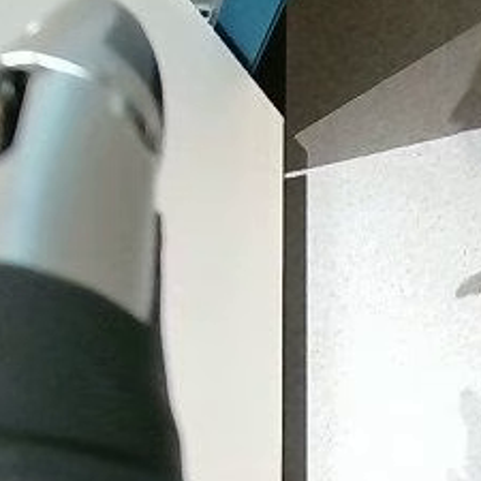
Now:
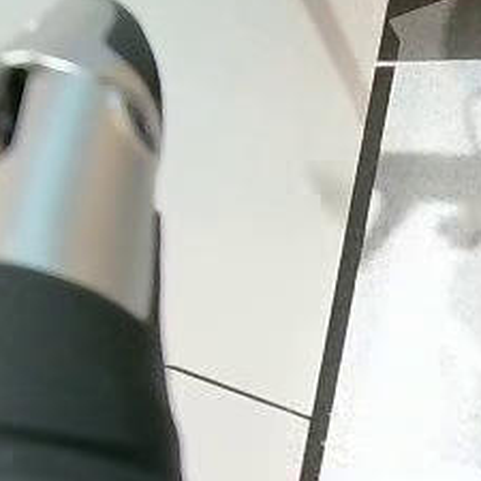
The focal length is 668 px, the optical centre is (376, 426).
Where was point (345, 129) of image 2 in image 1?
[265, 238]
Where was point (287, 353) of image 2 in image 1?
[244, 446]
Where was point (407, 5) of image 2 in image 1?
[308, 119]
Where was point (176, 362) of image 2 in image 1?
hidden
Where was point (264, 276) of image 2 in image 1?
[206, 381]
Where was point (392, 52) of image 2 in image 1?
[301, 162]
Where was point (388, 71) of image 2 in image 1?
[299, 180]
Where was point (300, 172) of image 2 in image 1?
[226, 283]
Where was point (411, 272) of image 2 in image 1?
[354, 349]
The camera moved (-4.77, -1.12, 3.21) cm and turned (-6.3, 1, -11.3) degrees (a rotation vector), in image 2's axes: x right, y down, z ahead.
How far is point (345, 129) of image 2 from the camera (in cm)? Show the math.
In image 1: (265, 238)
Lens distortion: too large to triangulate
Estimated depth ≈ 60.5 cm
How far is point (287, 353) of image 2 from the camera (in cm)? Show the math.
In image 1: (244, 446)
Lens distortion: small
Corrected for the turn = (244, 446) rotated by (6.3, -1, 11.3) degrees = (237, 345)
Disparity in x = 237 − 287 = -50 px
Pixels from centre = 237 − 376 = -139 px
Depth = (focal length × move right − pixels from centre × move ahead) ÷ disparity = (668 × (-4.77) − (-139) × 3.21) ÷ (-50) = (-3186.36 − (-446.19)) ÷ (-50) = -2740.17 ÷ (-50) = 54.8 cm
